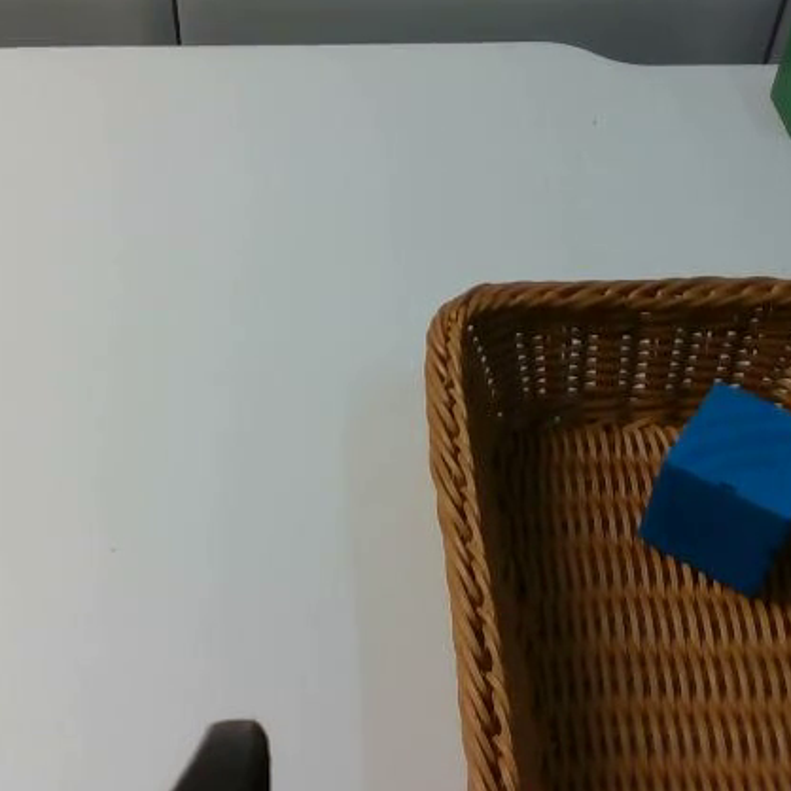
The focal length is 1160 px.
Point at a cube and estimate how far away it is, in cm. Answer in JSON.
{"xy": [737, 483], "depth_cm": 43.0}
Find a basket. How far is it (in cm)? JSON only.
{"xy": [462, 542], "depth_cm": 41.5}
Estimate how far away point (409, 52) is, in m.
0.758
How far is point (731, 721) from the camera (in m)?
0.428
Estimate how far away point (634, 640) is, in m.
0.452
